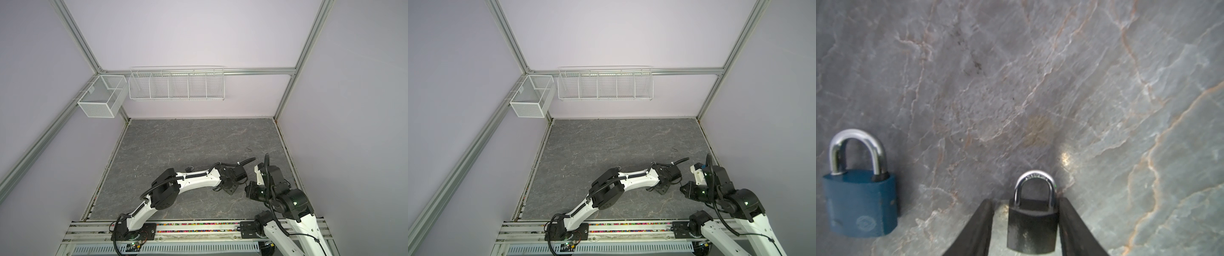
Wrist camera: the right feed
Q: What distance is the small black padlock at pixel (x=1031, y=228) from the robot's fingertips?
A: 0.012 metres.
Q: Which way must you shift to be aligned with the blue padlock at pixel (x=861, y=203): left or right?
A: Left.
